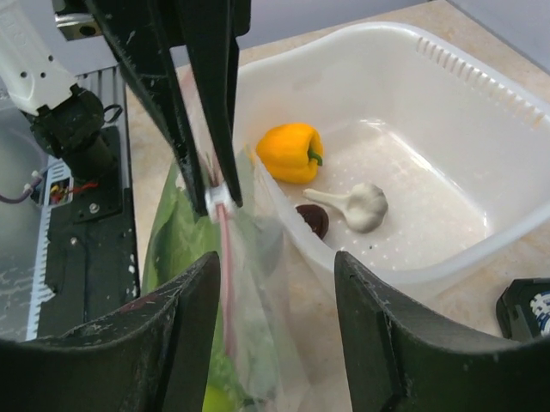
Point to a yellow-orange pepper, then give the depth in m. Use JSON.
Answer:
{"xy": [290, 153], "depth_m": 0.475}

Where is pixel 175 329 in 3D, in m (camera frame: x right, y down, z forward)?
(-0.023, 0.029, 0.087)

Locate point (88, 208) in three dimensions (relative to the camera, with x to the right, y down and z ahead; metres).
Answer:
(-0.267, 0.003, 0.538)

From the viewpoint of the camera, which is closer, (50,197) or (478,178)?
(478,178)

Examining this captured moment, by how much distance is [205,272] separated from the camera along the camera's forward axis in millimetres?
122

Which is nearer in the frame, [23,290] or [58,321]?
[58,321]

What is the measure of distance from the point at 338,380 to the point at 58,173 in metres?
0.52

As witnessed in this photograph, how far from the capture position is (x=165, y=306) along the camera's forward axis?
0.296 ft

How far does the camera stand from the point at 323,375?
1.207 feet

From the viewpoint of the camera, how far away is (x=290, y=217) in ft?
1.01

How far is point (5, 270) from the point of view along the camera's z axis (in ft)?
1.62

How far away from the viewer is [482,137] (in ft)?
1.38

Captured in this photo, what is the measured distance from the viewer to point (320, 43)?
48.5cm

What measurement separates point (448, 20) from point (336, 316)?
0.67 m

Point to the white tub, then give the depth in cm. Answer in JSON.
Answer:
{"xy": [516, 112], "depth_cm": 36.9}

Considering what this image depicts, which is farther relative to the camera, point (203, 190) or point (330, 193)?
point (330, 193)

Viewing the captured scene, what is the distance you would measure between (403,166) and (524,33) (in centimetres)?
40.3

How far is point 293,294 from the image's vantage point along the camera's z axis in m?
0.43

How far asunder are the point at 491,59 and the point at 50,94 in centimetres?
69.9

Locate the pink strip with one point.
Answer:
(225, 257)
